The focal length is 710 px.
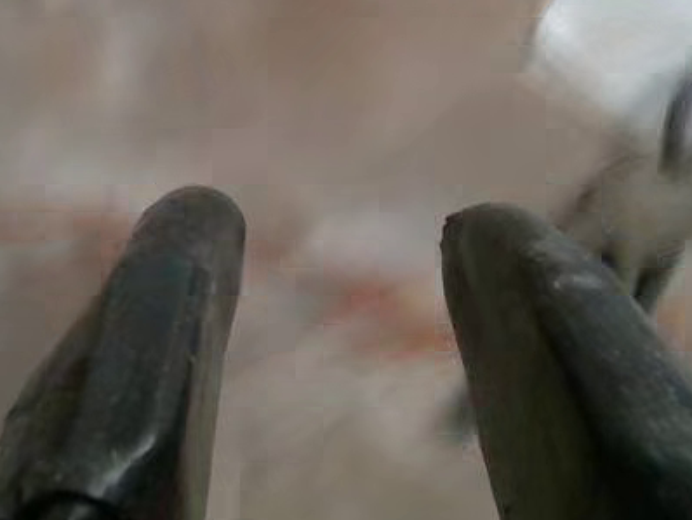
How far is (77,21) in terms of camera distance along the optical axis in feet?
0.390

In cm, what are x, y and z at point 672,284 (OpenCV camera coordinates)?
(7.1, 0.5, 16.2)

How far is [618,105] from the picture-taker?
0.457ft

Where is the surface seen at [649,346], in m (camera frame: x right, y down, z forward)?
(0.027, 0.008, 0.066)

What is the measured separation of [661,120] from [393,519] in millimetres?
115

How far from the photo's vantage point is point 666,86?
0.455ft

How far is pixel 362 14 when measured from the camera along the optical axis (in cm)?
12.5

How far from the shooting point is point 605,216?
0.150m

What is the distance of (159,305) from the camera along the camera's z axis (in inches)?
2.48

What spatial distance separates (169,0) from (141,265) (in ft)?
0.234

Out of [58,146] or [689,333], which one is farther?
[689,333]

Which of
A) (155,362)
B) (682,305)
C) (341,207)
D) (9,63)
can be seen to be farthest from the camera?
(682,305)

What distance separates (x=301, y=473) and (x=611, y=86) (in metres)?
0.113

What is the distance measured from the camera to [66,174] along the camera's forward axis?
13.2 centimetres

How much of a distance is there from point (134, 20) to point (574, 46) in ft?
0.270

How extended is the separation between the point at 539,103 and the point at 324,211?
0.047m

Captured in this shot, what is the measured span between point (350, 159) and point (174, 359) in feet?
0.278

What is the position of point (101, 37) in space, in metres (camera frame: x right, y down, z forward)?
(-0.045, -0.041, 0.121)

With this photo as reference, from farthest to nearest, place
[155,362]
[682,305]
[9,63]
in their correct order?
[682,305] > [9,63] > [155,362]

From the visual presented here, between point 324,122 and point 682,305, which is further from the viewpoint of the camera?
point 682,305

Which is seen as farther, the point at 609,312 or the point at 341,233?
the point at 341,233

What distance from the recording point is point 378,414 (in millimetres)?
170

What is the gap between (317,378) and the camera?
161 millimetres
